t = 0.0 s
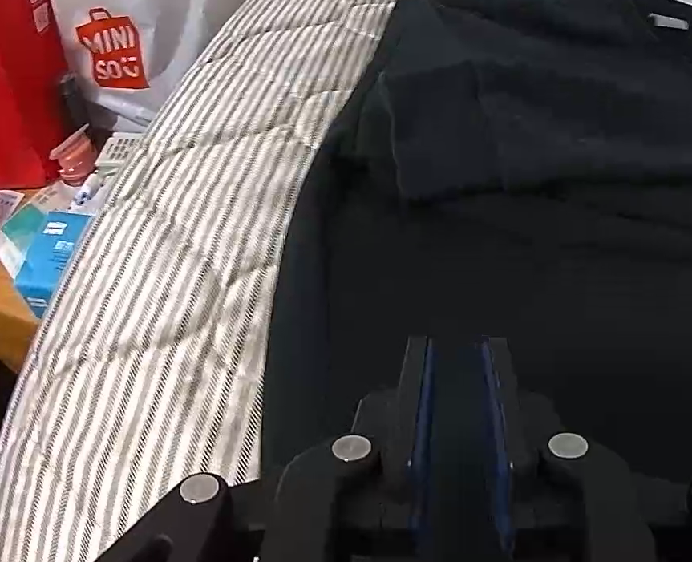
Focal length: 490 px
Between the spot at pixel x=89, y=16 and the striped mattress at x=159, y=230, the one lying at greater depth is the spot at pixel x=89, y=16.
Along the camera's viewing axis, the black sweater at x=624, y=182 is 249 mm out.
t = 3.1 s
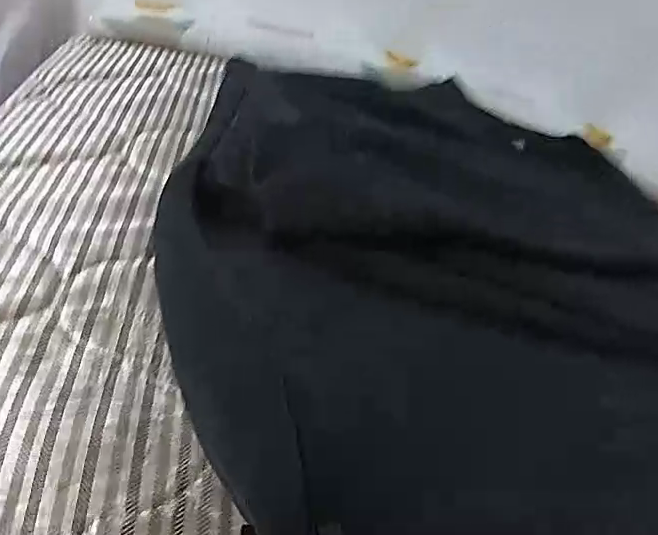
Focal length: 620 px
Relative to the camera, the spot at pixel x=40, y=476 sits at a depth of 175 mm.
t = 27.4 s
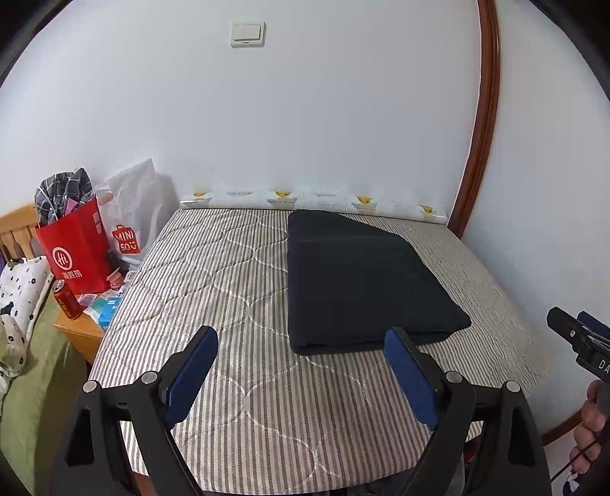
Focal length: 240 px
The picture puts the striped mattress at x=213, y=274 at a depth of 417 mm.
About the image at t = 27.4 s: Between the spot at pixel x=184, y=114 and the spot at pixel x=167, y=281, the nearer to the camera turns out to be the spot at pixel x=167, y=281.
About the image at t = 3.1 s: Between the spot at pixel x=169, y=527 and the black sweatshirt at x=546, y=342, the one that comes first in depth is the spot at pixel x=169, y=527.
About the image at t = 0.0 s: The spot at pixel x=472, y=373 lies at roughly 205 mm from the camera.
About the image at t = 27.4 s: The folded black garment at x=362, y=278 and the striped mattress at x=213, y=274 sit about 265 mm from each other.
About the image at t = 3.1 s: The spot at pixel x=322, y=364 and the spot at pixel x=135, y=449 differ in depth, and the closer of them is the spot at pixel x=135, y=449.
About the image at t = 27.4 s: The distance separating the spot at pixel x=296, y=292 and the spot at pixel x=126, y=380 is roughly 280 mm.
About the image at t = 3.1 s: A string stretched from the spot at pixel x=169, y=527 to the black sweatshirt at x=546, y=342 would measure 204 mm.
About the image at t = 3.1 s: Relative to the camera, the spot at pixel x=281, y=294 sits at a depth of 271 mm.
